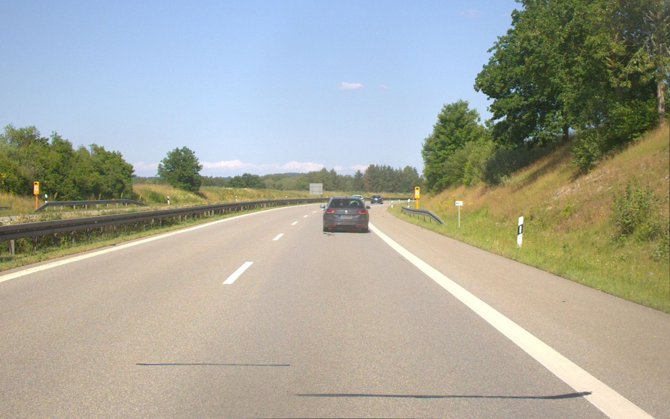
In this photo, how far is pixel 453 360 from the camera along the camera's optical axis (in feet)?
35.4

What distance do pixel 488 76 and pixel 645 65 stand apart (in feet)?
56.9

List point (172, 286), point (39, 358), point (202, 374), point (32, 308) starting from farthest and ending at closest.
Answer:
point (172, 286) → point (32, 308) → point (39, 358) → point (202, 374)

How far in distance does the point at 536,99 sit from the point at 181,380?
67739 mm

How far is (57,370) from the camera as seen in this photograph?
9855 mm

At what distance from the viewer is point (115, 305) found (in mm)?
15110

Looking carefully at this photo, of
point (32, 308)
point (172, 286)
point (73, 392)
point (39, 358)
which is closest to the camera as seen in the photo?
point (73, 392)

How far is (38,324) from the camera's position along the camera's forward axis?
42.4ft

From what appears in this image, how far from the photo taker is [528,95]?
2966 inches

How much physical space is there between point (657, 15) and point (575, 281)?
33.0 metres

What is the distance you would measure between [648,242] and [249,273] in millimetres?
15129

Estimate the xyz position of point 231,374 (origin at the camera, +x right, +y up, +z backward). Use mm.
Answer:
(-830, -1379, -9787)

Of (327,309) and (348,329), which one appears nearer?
(348,329)

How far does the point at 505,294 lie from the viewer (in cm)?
1808

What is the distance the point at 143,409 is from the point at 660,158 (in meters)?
38.8

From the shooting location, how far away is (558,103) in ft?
246

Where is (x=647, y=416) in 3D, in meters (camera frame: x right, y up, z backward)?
(2.24, -1.50, -8.53)

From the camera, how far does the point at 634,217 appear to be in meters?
34.1

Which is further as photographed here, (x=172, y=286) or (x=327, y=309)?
(x=172, y=286)

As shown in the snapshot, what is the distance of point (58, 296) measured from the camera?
632 inches

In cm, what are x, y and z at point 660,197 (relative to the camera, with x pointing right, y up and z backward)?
(921, 22, -3360)

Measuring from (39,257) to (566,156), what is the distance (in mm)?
49501

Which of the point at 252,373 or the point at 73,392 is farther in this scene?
the point at 252,373
